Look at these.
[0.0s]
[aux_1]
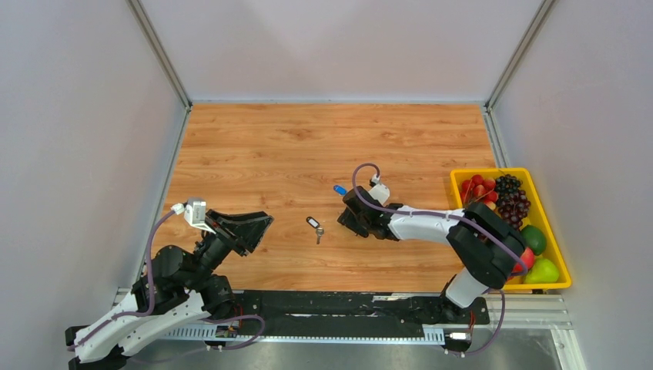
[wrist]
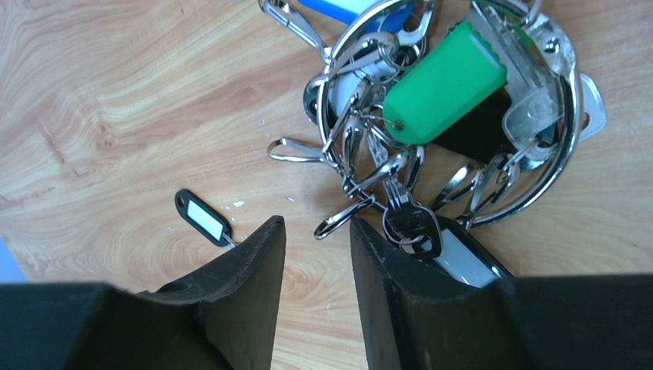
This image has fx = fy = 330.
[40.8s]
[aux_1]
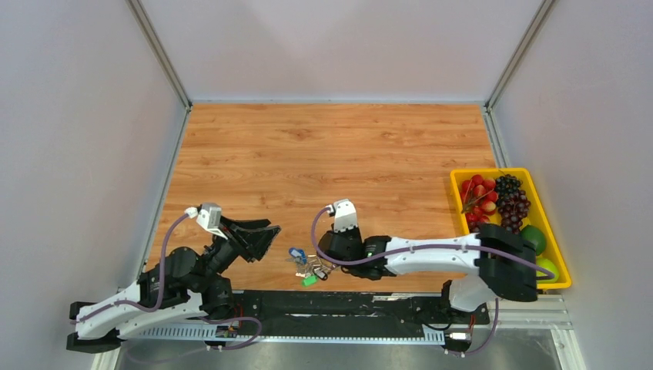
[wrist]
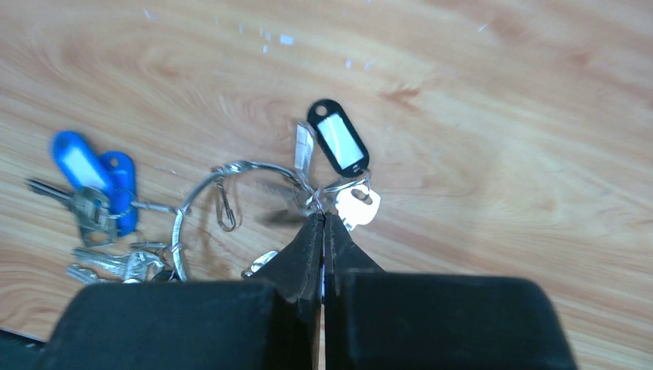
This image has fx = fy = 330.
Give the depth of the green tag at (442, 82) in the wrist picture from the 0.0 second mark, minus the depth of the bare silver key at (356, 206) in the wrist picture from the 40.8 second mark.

-9.1 cm.

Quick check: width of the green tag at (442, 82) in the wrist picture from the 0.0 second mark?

Approx. 2.2 cm.

